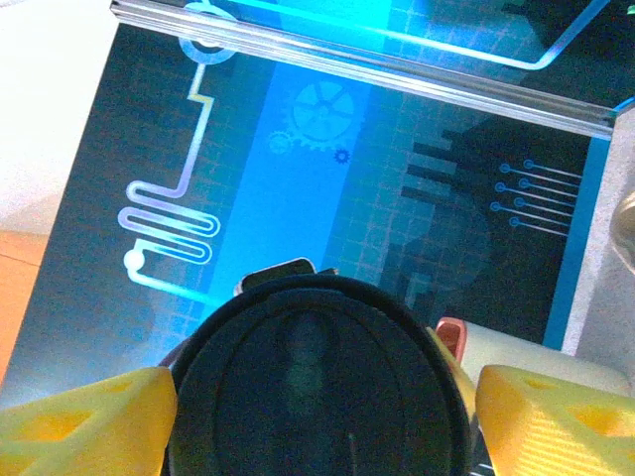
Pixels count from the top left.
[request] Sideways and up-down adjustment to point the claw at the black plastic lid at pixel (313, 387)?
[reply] 0.003 m left; 0.004 m down.
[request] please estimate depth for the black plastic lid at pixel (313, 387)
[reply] 0.098 m.
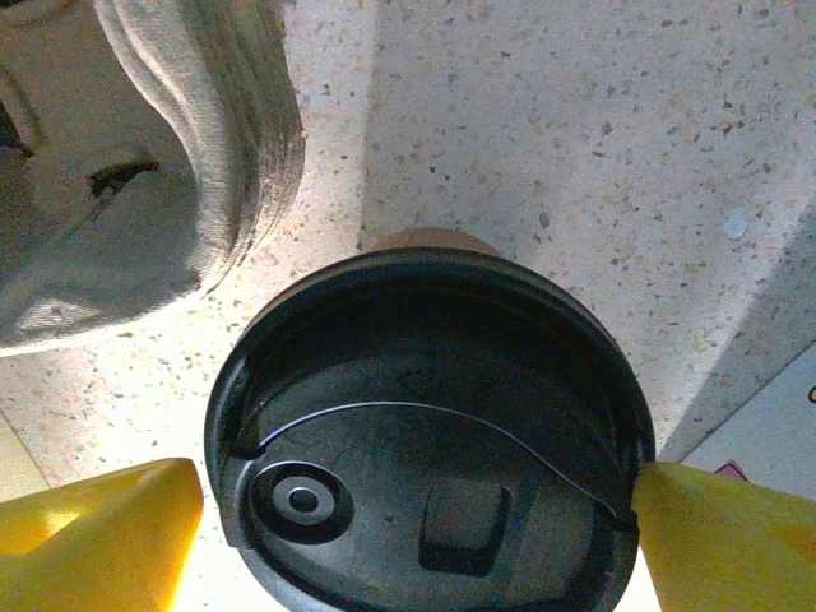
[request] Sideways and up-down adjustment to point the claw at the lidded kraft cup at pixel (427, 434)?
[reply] 0.002 m right; 0.018 m up.
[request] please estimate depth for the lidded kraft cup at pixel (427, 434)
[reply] 0.080 m.
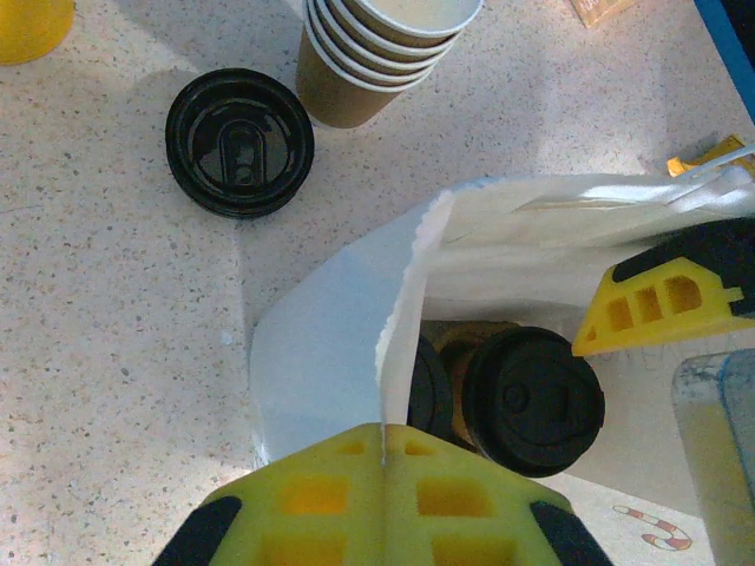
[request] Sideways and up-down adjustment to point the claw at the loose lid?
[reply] 0.096 m left; 0.018 m up.
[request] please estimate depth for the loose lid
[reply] 0.301 m.
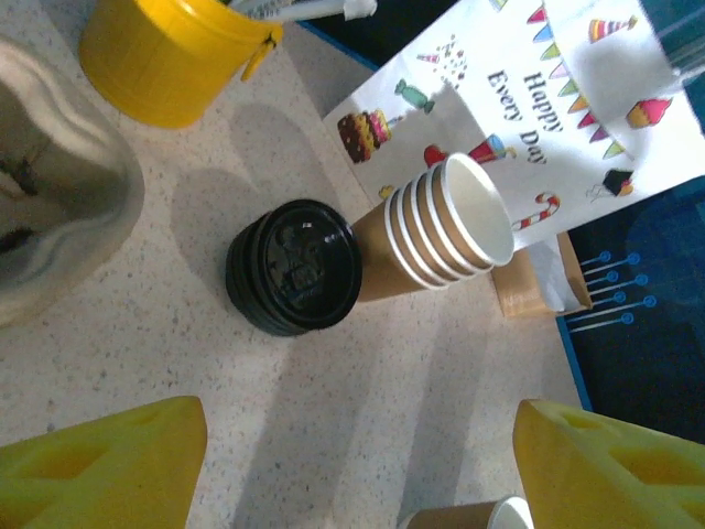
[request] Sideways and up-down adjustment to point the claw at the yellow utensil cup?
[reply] 0.118 m left; 0.068 m up.
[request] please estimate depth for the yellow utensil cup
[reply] 0.258 m.
